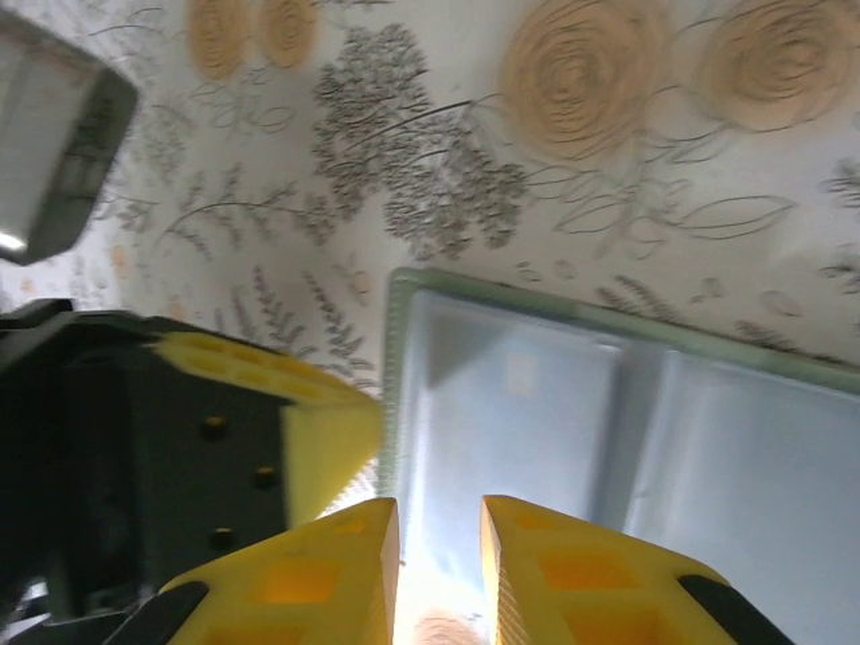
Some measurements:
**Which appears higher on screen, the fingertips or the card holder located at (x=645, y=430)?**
the card holder located at (x=645, y=430)

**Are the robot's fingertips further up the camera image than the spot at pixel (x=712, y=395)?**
no

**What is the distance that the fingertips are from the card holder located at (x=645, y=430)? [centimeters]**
5.8

